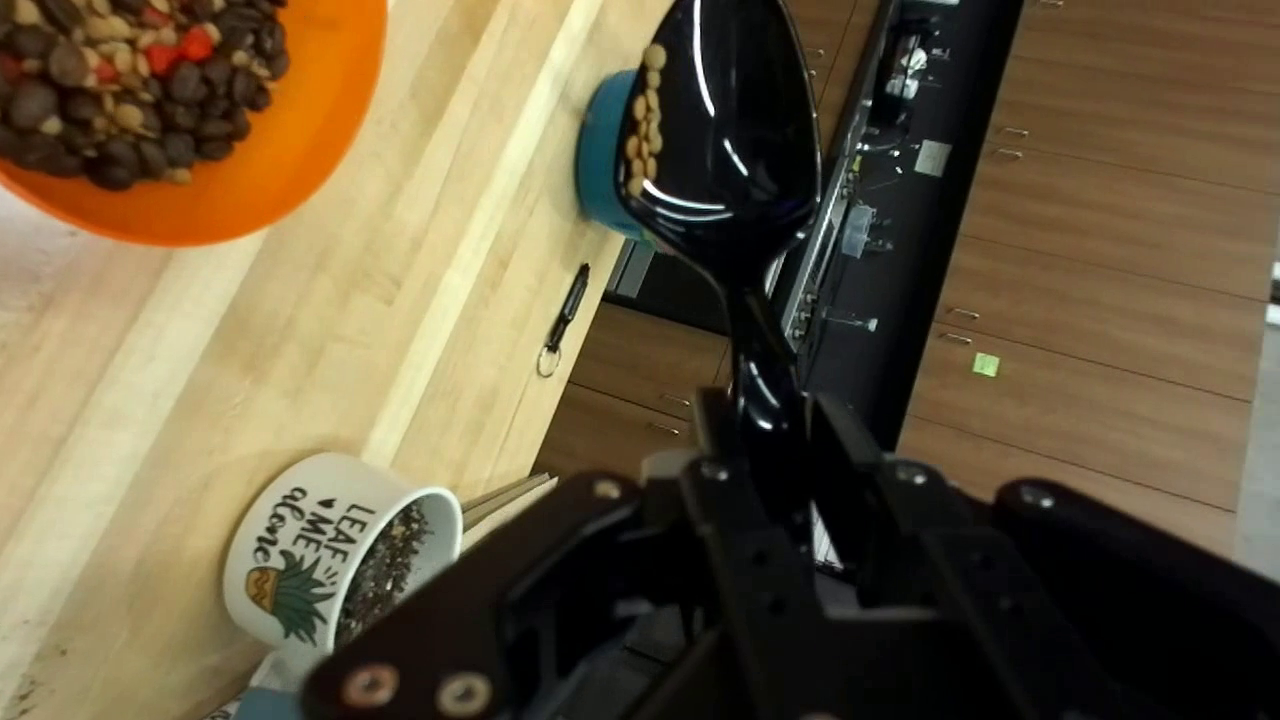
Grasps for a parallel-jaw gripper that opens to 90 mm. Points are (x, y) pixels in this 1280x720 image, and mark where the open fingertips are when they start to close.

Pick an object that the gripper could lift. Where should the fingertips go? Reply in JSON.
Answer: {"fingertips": [[372, 450], [379, 543]]}

